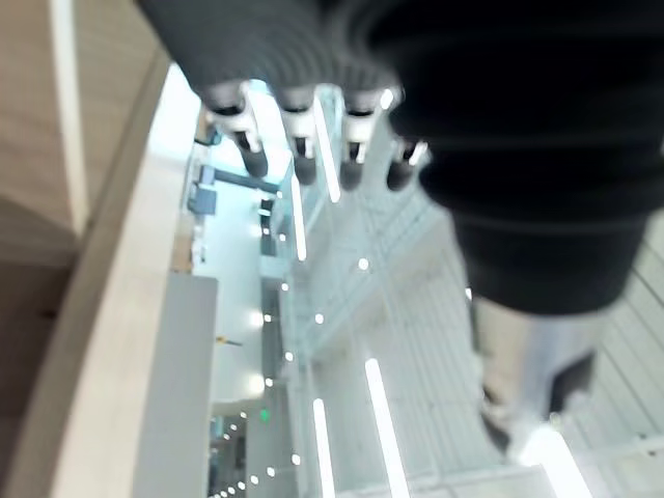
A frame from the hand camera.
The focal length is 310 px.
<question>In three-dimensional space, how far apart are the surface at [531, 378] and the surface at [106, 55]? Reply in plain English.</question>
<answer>The distance from the surface at [531, 378] to the surface at [106, 55] is 36.4 centimetres.</answer>
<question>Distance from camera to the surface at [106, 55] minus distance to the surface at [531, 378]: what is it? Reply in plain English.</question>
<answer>The extra depth of the surface at [106, 55] over the surface at [531, 378] is 10.5 centimetres.</answer>
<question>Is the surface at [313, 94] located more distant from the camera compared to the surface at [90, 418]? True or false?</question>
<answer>False.</answer>
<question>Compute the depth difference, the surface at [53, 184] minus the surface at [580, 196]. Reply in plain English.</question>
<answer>The extra depth of the surface at [53, 184] over the surface at [580, 196] is 6.6 centimetres.</answer>
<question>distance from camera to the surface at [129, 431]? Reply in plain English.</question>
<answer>Along the camera's viewing axis, the surface at [129, 431] is 19.4 centimetres out.</answer>
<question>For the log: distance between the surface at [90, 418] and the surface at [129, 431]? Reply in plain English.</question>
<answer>A string stretched from the surface at [90, 418] to the surface at [129, 431] would measure 8.2 centimetres.</answer>
